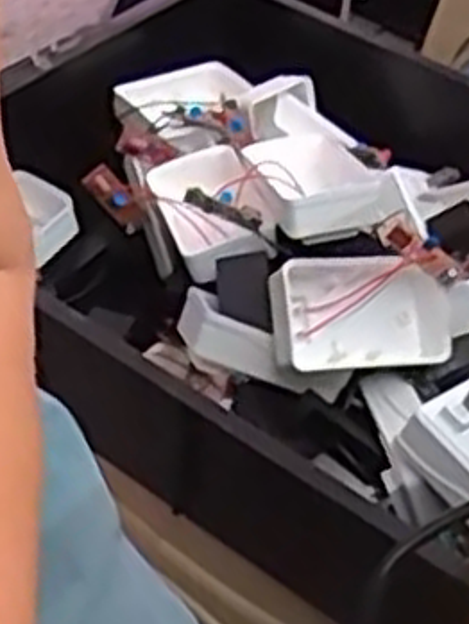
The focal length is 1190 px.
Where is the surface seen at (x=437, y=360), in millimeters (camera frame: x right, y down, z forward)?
(105, 25, 623)

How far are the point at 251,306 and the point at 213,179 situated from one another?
12.3cm

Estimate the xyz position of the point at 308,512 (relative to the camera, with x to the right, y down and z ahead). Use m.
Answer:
(0.033, 0.090, 0.543)

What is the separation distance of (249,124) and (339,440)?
24.3 centimetres

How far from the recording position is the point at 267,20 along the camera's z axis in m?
0.856

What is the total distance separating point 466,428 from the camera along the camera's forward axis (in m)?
0.564

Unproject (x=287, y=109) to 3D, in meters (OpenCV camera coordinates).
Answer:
(0.034, -0.131, 0.766)

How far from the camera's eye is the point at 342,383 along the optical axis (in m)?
0.619

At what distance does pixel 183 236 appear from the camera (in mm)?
681

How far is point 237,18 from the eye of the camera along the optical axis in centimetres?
86.9

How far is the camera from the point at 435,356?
62.3 centimetres

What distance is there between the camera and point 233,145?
0.739 m

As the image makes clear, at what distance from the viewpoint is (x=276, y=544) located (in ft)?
1.893

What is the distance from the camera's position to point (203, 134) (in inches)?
29.37
